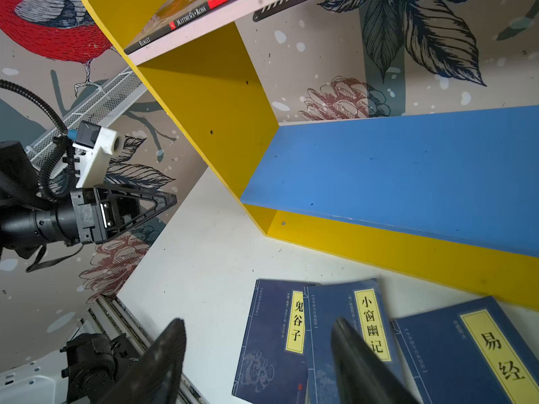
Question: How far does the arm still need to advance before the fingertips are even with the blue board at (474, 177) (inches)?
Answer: 7.6

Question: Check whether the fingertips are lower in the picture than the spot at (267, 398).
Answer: No.

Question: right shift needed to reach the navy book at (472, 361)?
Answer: Yes.

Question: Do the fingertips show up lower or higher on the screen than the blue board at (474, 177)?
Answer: Lower.

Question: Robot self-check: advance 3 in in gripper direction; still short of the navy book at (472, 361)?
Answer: Yes.

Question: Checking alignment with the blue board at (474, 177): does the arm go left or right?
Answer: right

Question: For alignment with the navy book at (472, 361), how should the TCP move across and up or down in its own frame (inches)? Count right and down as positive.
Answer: 10.5, 8.2

